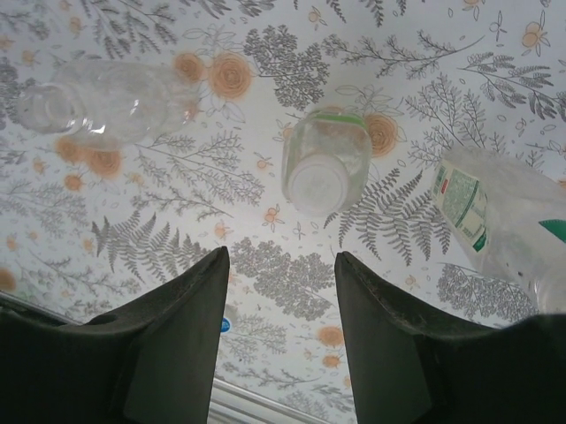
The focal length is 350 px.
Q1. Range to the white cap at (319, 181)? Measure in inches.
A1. roughly 7.2 inches

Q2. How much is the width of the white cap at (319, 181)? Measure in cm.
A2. roughly 3.1 centimeters

